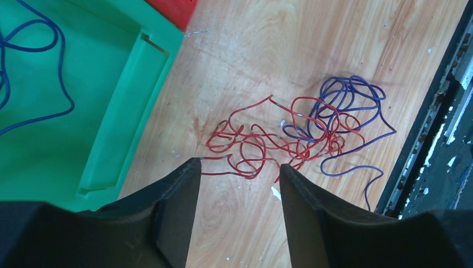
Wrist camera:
Is the green plastic bin @ (66, 153) left or right of the gripper, and by how much (centimeters)? Roughly is fine.
left: 12
The green plastic bin @ (66, 153) is how far from the camera (centimeters)? Roughly is fine.
17
